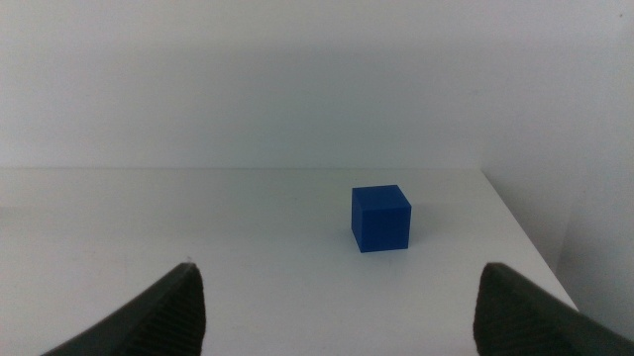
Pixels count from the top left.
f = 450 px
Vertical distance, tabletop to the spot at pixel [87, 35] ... 0.19 m.
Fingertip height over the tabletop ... 0.18 m.
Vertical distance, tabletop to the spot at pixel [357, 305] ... 0.00 m.
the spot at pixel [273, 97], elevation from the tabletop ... 0.11 m.
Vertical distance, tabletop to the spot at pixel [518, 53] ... 0.16 m.
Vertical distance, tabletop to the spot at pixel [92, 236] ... 0.00 m.
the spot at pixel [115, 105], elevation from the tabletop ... 0.10 m.
